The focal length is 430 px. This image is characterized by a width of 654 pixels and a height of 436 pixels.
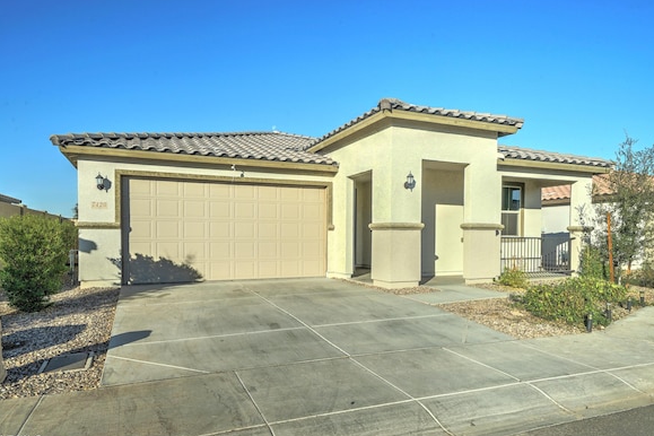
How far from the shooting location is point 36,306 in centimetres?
809

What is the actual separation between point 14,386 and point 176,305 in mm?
4047

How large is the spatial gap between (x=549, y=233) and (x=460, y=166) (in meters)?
10.9

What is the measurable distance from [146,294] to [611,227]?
509 inches

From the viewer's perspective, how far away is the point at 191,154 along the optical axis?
11.5 metres

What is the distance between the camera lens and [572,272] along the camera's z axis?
45.9ft

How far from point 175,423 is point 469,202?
9720mm

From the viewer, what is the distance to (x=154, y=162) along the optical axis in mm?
11308

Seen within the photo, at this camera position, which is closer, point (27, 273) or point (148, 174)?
point (27, 273)

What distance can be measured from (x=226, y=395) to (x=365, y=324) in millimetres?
3321

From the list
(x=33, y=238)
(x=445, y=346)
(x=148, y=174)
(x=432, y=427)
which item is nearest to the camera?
(x=432, y=427)

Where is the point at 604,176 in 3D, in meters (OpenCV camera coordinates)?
(8.90, -1.32, 14.02)

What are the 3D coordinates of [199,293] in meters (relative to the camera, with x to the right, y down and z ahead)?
(-2.92, 1.72, 9.90)

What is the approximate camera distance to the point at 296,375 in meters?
4.90

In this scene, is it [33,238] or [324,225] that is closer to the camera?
[33,238]

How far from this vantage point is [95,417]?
12.4 feet

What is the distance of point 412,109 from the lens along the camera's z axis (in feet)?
34.0

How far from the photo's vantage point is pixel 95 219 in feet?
35.1

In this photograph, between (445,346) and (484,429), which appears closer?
(484,429)

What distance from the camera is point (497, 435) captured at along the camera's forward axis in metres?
3.86

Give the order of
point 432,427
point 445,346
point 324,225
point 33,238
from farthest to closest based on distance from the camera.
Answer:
1. point 324,225
2. point 33,238
3. point 445,346
4. point 432,427

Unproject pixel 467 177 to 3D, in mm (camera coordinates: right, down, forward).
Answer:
(3783, -1083, 11788)

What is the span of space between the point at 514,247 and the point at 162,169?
11.3 m
